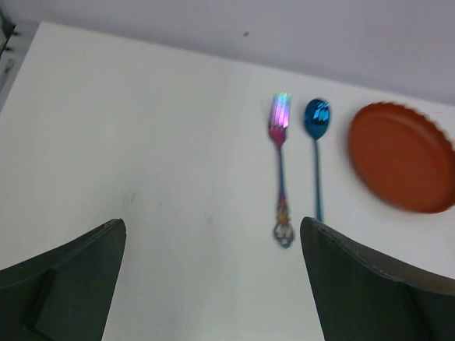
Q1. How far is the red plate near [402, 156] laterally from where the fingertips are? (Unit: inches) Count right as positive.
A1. +10.7

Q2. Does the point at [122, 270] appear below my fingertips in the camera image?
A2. yes

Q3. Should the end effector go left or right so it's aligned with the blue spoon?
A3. right

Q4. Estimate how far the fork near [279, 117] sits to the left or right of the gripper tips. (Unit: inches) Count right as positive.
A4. +3.6

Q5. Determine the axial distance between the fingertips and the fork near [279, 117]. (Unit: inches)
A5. 10.1

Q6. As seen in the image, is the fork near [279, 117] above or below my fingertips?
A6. above

